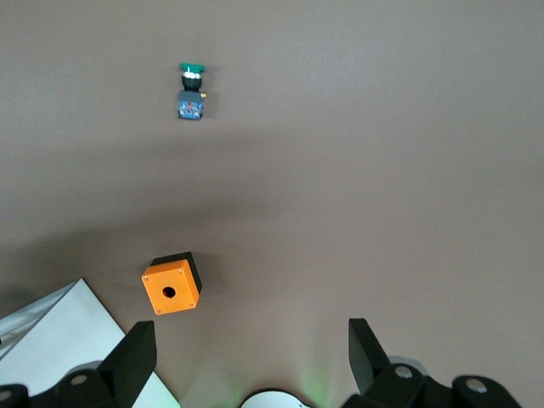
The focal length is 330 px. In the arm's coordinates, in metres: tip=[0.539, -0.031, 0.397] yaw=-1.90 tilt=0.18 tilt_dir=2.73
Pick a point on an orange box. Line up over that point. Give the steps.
Orange box: at (172, 284)
Where the gripper would land: (268, 169)
Offset right in the picture: about -0.159 m
Offset up in the picture: about -0.178 m
Picture right, in the arm's axes = (cos(yaw), sin(yaw)) = (cos(-1.90), sin(-1.90)) = (-0.323, -0.946)
Picture up, in the arm's axes = (-sin(yaw), cos(yaw)) = (0.946, -0.323)
Move = offset right * picture right + offset up * picture up = -0.159 * (-0.323, -0.946) + (-0.178) * (0.946, -0.323) = (-0.117, 0.208) m
Goal = tip + move = (0.539, -0.031) + (-0.117, 0.208) = (0.422, 0.177) m
Distance to move = sqrt((-0.117)^2 + 0.208^2) = 0.239 m
Already lined up (within 0.02 m)? 0.239 >= 0.02, so no
